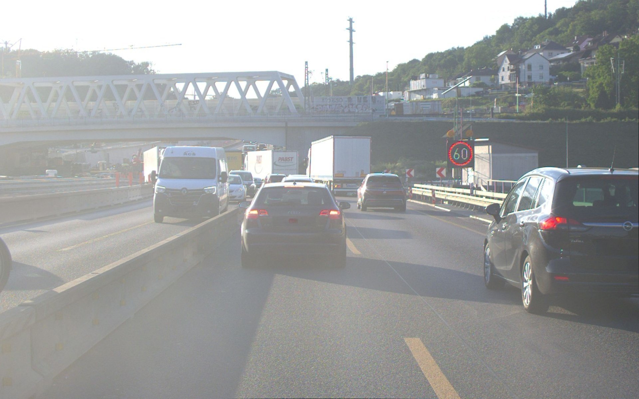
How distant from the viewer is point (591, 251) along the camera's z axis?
37.2 ft

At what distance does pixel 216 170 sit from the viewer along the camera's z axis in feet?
126

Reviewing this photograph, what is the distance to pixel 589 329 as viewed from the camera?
11665 mm

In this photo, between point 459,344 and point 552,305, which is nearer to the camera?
point 459,344

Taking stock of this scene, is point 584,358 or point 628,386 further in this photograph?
point 584,358

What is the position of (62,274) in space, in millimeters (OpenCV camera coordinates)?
(-3908, 1196, 17453)

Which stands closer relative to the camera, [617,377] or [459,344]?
[617,377]

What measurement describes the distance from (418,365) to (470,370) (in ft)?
1.51

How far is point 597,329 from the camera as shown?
11627mm

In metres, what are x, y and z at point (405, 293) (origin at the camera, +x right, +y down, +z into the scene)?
(1.16, 1.29, 15.04)

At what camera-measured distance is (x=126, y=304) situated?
1148 centimetres

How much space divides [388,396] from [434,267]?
11471 mm

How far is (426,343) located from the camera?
415 inches

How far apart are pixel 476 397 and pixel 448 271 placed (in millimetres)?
10773

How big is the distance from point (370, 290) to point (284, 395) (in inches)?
297

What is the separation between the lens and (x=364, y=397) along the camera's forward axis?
7.88 metres

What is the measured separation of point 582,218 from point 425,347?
236 cm

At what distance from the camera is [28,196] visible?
133ft

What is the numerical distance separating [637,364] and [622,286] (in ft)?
6.43

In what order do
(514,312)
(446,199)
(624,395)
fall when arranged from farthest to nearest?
1. (446,199)
2. (514,312)
3. (624,395)

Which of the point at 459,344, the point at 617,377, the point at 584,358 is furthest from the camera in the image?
the point at 459,344

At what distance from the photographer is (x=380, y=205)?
1860 inches

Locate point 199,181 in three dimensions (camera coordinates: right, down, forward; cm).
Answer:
(-375, -45, 3638)
